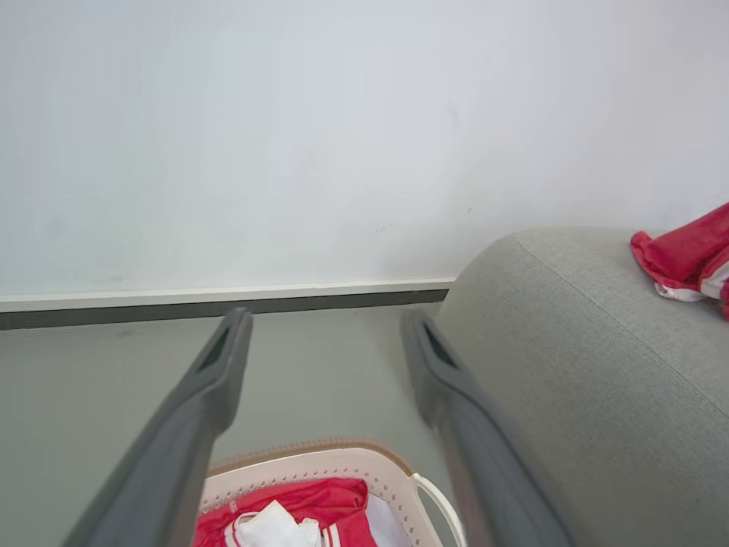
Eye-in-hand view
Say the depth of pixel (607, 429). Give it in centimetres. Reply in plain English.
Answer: Roughly 42 centimetres from the viewpoint.
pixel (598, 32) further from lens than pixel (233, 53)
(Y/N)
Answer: Y
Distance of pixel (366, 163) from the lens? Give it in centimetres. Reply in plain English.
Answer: Pixel (366, 163) sits about 66 centimetres away.
